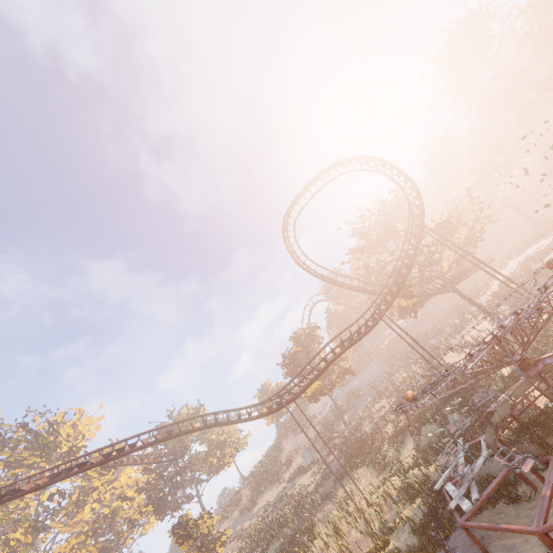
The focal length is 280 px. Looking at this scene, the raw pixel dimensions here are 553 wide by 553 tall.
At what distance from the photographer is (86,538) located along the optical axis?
38.2 meters

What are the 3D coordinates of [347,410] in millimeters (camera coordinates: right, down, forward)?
(12593, 23735, 48844)

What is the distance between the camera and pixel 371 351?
7888 centimetres

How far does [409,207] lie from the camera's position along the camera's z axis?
22875 millimetres

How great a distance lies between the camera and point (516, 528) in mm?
6828

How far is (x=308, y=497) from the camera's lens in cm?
2981

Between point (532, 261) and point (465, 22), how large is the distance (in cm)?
4888

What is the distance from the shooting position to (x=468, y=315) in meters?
40.4

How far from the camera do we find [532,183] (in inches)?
2643

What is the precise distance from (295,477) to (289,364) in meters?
16.7

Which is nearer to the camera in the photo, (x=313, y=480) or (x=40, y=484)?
(x=40, y=484)

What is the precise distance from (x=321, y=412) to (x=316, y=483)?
1137 inches

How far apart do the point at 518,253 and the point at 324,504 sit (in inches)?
2150

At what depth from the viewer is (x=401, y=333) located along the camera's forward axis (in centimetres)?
7125

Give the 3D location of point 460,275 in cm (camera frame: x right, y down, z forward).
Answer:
(2271, -16, 3403)

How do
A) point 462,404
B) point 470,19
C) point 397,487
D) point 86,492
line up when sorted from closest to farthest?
point 397,487
point 462,404
point 86,492
point 470,19

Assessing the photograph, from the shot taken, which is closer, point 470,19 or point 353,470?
point 353,470

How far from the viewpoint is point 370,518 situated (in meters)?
17.5

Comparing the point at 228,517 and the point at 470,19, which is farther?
the point at 470,19

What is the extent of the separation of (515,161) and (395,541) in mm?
63436

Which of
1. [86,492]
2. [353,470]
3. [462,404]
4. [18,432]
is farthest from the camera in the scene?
[18,432]

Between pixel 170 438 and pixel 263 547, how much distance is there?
1739 cm

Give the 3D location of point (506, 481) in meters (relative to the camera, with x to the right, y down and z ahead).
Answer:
(9.06, 8.08, 10.88)
